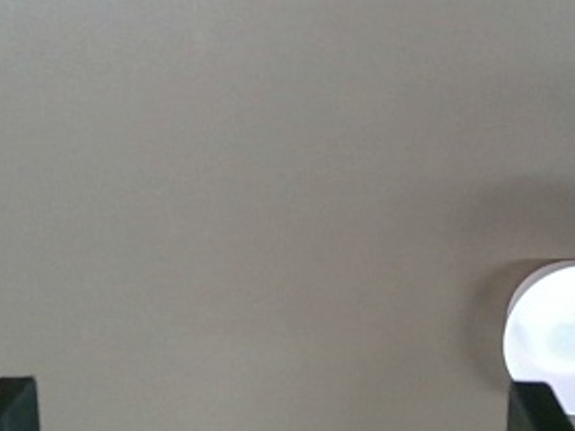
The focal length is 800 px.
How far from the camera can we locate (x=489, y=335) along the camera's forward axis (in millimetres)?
648

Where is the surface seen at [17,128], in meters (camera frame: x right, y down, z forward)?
(-0.210, -0.069, 0.627)

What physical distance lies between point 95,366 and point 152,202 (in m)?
0.15

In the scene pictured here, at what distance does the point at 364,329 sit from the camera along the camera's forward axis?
0.65 m

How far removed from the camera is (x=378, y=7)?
0.58 meters

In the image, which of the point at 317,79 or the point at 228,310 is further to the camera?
the point at 228,310

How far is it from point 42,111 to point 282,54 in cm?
19.3

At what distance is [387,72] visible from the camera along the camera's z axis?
1.944 feet

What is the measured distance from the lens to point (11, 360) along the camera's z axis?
2.244 ft

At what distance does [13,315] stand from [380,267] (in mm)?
303

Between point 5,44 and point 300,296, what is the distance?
303 millimetres

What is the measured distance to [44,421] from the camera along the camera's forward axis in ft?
2.29

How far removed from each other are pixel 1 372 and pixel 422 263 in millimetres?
360

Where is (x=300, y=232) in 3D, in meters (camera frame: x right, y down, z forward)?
(0.011, 0.012, 0.634)

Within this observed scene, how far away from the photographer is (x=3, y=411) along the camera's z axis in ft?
0.47

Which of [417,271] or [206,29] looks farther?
[417,271]

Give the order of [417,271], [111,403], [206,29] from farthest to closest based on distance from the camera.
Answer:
1. [111,403]
2. [417,271]
3. [206,29]

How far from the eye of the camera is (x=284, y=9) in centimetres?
58.5

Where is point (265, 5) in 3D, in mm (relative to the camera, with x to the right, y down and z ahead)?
(-16, -158, 585)

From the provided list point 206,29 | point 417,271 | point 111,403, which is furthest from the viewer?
point 111,403

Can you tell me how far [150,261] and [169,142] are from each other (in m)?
0.10

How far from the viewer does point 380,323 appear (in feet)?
2.13
